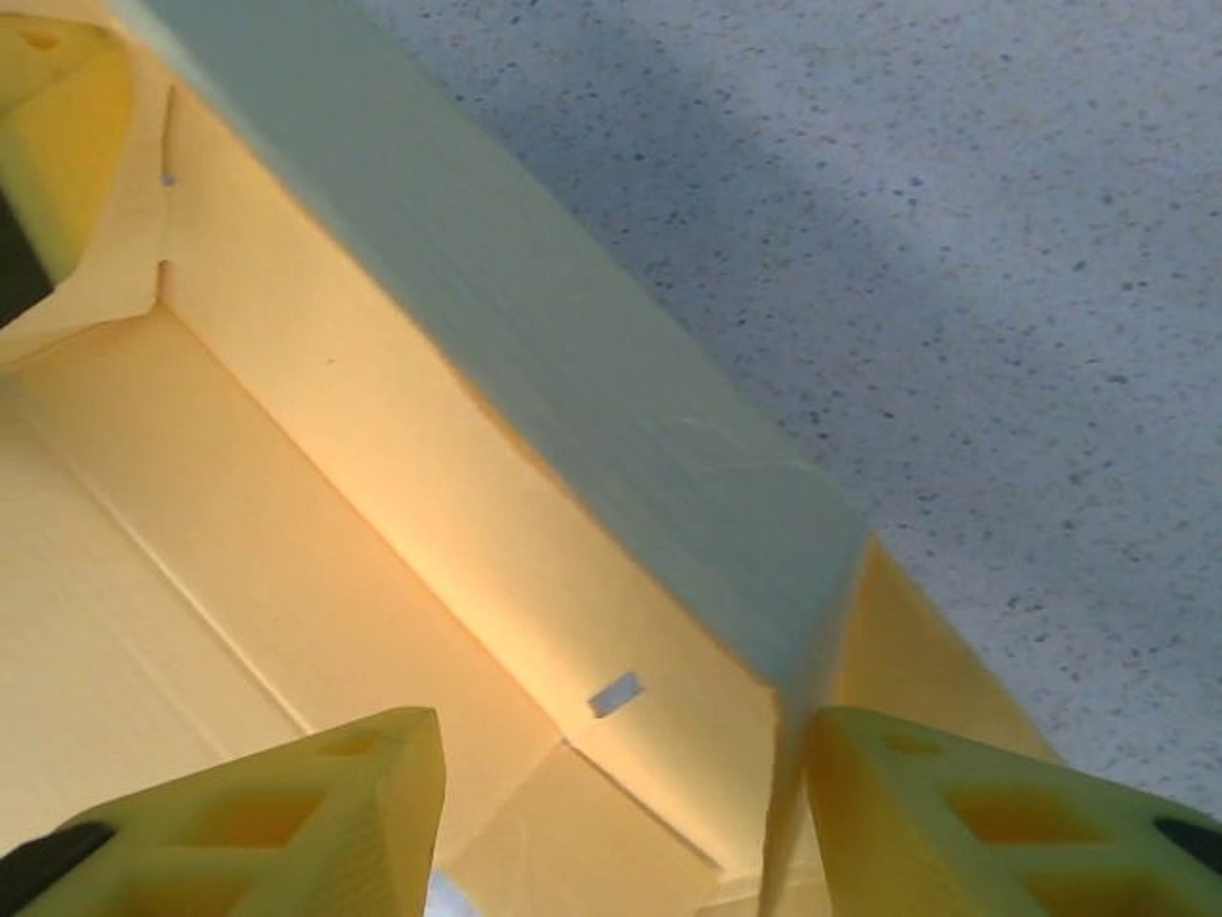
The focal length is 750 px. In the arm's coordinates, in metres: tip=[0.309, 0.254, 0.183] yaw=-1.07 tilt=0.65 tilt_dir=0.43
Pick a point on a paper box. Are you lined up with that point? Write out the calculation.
Paper box: at (358, 447)
Where the gripper would land if lowered vertically: (608, 689)
Error right in the picture ≈ -0.056 m
Error up in the picture ≈ 0.052 m
Picture right, in the arm's axes = (cos(yaw), sin(yaw)) = (cos(-1.07), sin(-1.07)) = (0.480, -0.877)
Picture up, in the arm's axes = (-sin(yaw), cos(yaw)) = (0.877, 0.480)
Move = error right × picture right + error up × picture up = -0.056 × (0.480, -0.877) + 0.052 × (0.877, 0.480) = (0.019, 0.074) m
Target = tip + move = (0.309, 0.254) + (0.019, 0.074) = (0.328, 0.328) m
Distance to move = √(0.019² + 0.074²) = 0.076 m
Lined up (within 0.02 m)? 0.076 ≥ 0.02, so no
